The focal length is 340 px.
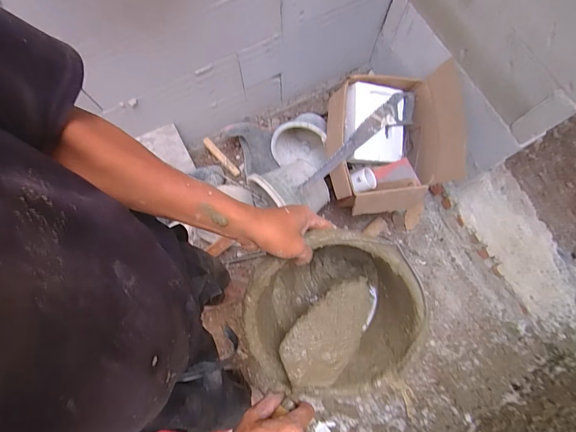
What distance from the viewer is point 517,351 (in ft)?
4.166

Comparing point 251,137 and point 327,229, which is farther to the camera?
point 251,137

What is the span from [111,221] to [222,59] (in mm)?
893

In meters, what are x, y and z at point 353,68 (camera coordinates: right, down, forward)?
(0.277, -0.623, 1.417)

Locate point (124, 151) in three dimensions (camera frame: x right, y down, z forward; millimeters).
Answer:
(-170, -67, 350)

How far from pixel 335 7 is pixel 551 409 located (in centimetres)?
137.9

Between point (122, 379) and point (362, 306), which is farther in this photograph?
point (362, 306)

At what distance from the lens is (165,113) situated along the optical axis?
1.112 metres

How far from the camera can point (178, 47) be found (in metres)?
0.938

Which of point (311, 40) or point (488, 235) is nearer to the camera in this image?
point (311, 40)

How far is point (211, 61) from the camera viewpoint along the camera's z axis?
101.2cm

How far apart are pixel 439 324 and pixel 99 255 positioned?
133.7 cm

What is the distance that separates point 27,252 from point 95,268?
0.059 metres

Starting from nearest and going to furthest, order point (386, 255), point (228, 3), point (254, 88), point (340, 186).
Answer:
1. point (386, 255)
2. point (228, 3)
3. point (340, 186)
4. point (254, 88)

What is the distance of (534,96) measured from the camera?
2.774ft

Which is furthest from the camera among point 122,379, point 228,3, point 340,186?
point 340,186

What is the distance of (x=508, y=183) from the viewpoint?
4.466 feet

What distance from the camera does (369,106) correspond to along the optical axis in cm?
112.5

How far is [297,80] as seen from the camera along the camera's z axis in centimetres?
134.2

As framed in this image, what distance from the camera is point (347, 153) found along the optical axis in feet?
3.587

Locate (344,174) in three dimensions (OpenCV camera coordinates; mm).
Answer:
(184, -134, 1092)

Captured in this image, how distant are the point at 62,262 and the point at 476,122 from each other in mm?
1188

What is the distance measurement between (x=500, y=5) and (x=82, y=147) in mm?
947
